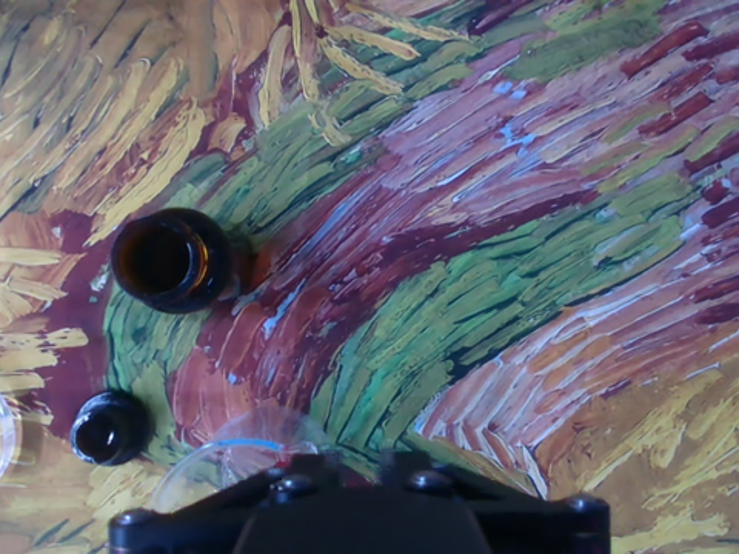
From where this photo was taken, how far away is the glossy dark bottle at pixel (168,263)? Answer in cm. Return JSON. -> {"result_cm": 33.3}
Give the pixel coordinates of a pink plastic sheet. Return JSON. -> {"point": null}
i need the depth for the spot at pixel (107,443)
Answer in cm. Return JSON. -> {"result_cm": 40.6}
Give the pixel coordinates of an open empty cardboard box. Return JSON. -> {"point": null}
